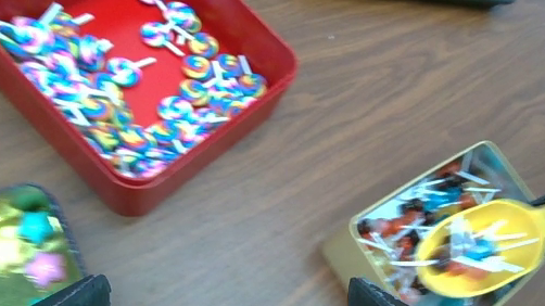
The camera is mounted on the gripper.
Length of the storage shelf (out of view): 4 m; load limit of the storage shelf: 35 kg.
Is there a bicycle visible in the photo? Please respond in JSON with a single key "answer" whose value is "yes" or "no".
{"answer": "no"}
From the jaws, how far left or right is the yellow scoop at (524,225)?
22.4cm right
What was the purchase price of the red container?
The photo cannot show what the red container cost.
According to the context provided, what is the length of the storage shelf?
The storage shelf is 4 m long.
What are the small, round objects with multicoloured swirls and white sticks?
They appear to be swirl lollipops.
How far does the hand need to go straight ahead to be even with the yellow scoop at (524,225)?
~13.2cm
